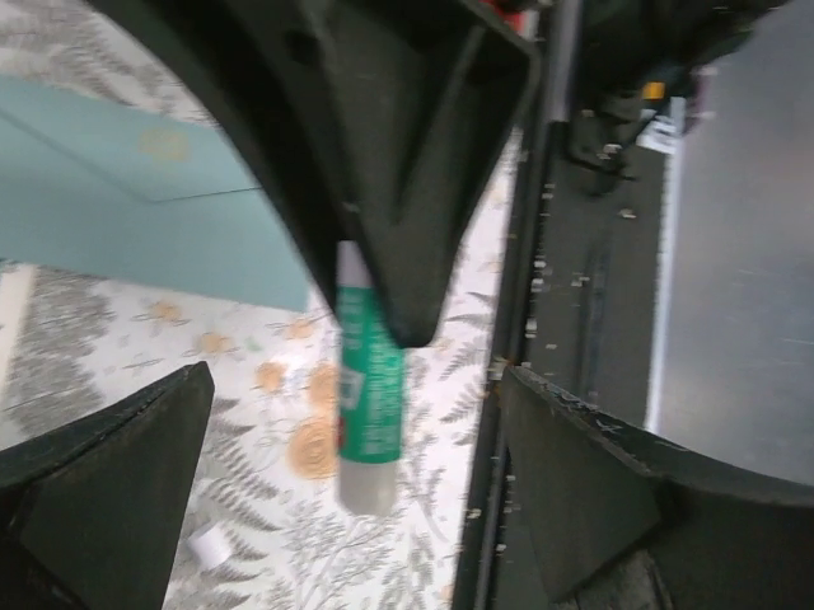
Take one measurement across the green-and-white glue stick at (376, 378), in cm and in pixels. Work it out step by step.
Real size ≈ 1.7 cm
Edges: (338, 378), (403, 378)
Size in the image = 403 − 338 = 65 px
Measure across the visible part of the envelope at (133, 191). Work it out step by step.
Real size ≈ 10.9 cm
Edges: (118, 278), (147, 113)
Size in the image = √((147 − 118)² + (278 − 113)²) = 168 px
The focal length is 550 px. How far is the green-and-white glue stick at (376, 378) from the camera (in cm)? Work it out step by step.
Depth = focal length × real size ÷ size in the image = 550 × 1.7 ÷ 65 = 14.4 cm
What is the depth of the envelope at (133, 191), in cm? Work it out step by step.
Depth = focal length × real size ÷ size in the image = 550 × 10.9 ÷ 168 = 35.7 cm
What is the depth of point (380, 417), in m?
0.14
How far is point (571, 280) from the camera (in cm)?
43.5
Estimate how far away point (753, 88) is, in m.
0.52
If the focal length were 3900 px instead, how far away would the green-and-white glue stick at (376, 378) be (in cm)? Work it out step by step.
Depth = focal length × real size ÷ size in the image = 3900 × 1.7 ÷ 65 = 102.0 cm
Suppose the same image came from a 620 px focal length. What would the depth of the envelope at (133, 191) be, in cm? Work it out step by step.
Depth = focal length × real size ÷ size in the image = 620 × 10.9 ÷ 168 = 40.2 cm
